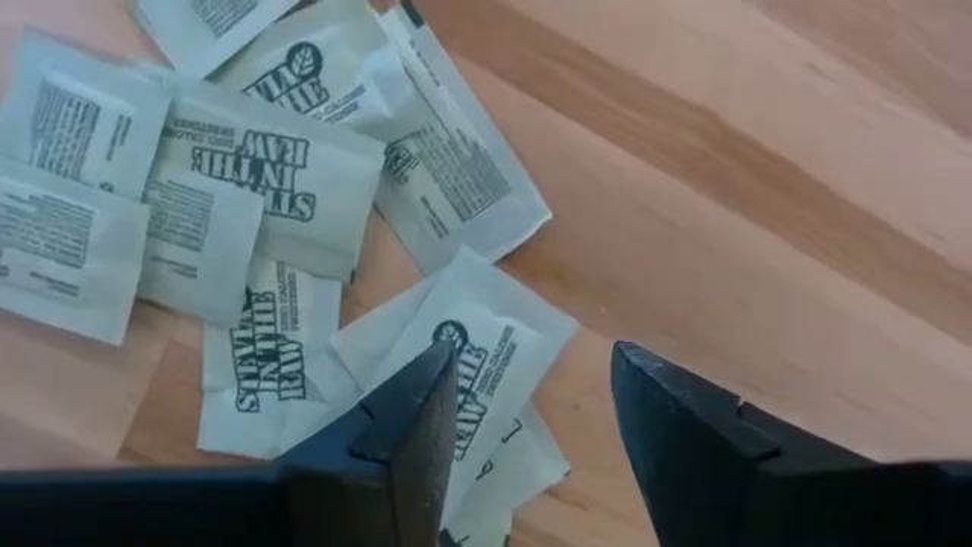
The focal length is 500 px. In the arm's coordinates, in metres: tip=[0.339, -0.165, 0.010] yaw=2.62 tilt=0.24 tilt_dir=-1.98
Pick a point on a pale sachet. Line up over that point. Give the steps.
Pale sachet: at (72, 227)
Where the gripper would land: (537, 342)
Error right in the image ≈ -0.111 m
Error up in the image ≈ 0.029 m
Image right, in the arm's axes = (cos(yaw), sin(yaw)) = (cos(2.62), sin(2.62)) = (-0.867, 0.498)
Image up, in the arm's axes = (-sin(yaw), cos(yaw)) = (-0.498, -0.867)
Move = error right × image right + error up × image up = -0.111 × (-0.867, 0.498) + 0.029 × (-0.498, -0.867) = (0.082, -0.080) m
New position = tip + move = (0.339, -0.165) + (0.082, -0.080) = (0.421, -0.245) m
Length of the move = √(0.082² + (-0.080)²) = 0.115 m
Lined up already (within 0.02 m)? 0.115 ≥ 0.02, so no
